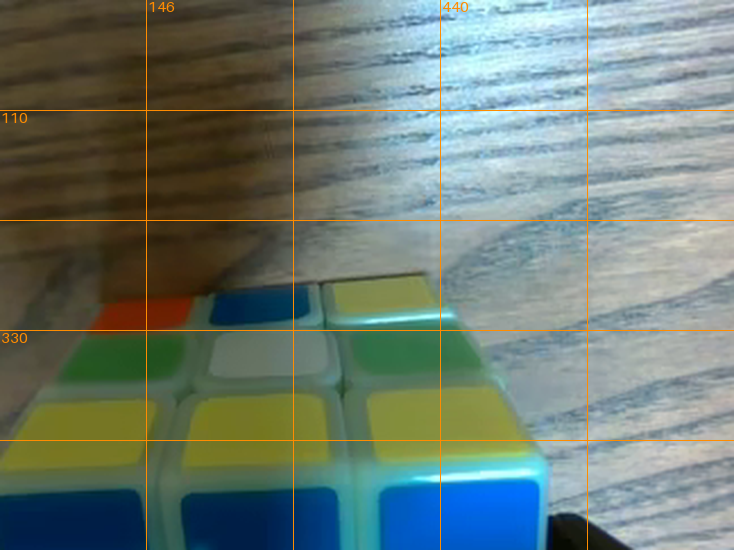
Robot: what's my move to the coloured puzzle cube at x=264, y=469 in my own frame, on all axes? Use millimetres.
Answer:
1 mm to the right / 25 mm up / 16 mm back
